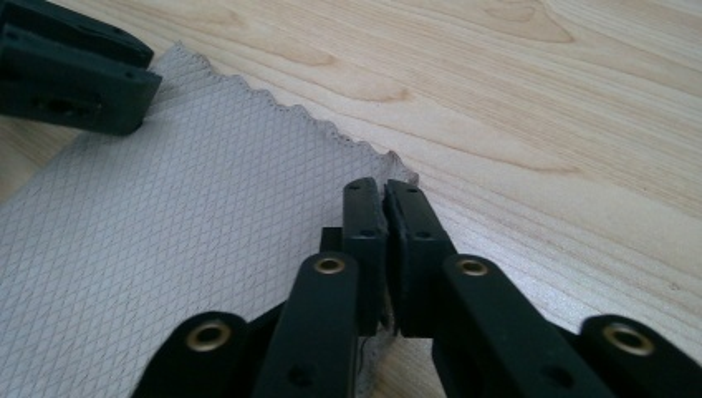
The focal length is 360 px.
Pixel (x=432, y=300) is at a depth of 7.3 cm.
The actual distance between pixel (x=123, y=271) and pixel (x=432, y=300) is close to 9.3 cm.
Comparing how far pixel (x=20, y=97) and pixel (x=499, y=83) are from the camera, the nearer is pixel (x=20, y=97).
Seen from the camera, pixel (x=437, y=98) lies at a depth of 13.6 cm.
